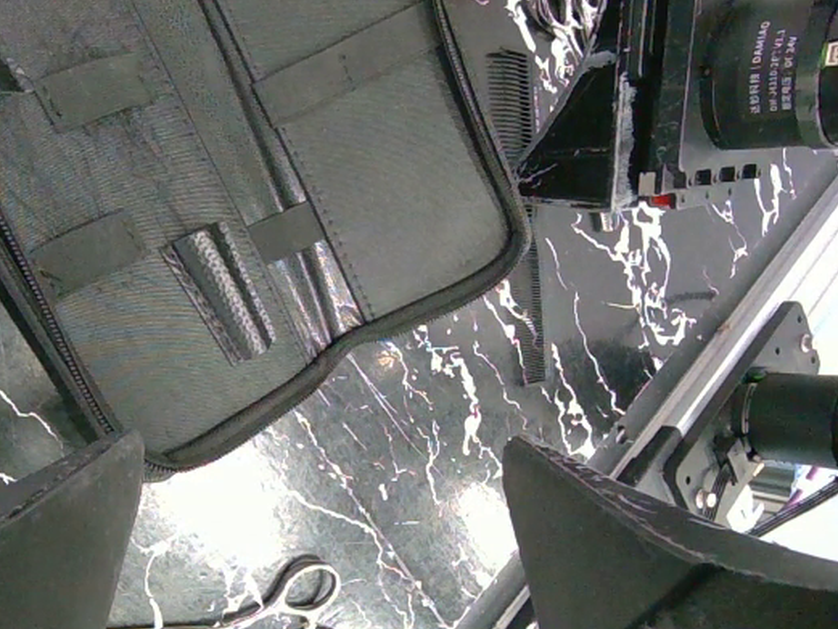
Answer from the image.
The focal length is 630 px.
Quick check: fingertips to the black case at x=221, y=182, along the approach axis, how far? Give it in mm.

around 136 millimeters

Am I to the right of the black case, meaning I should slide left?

yes

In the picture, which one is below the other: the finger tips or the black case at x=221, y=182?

the finger tips

